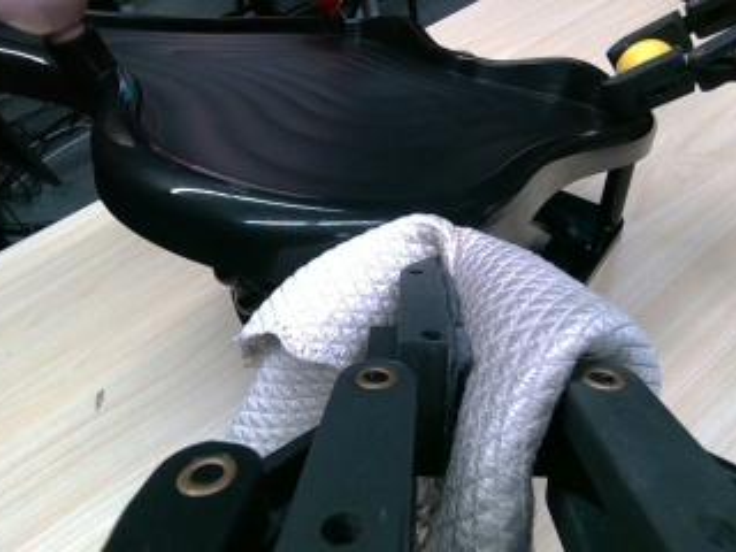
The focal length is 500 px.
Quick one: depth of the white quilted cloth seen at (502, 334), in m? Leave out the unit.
0.082
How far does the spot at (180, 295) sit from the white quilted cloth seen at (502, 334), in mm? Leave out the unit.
373
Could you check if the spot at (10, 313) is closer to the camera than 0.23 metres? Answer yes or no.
no
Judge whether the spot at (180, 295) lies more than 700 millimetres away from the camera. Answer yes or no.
no
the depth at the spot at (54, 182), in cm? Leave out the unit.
146.0
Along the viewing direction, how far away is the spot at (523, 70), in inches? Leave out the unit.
11.9
